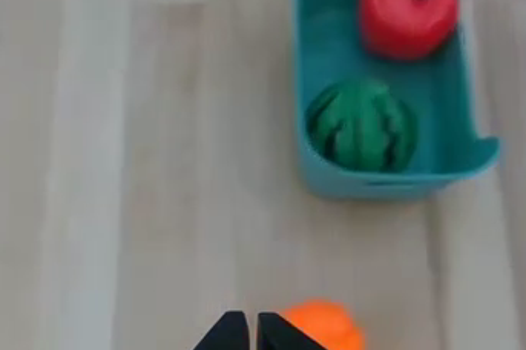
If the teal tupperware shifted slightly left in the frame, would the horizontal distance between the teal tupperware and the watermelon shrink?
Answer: yes
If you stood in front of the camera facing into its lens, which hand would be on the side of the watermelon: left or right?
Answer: left
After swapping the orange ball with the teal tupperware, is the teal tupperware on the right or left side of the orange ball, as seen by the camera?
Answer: left
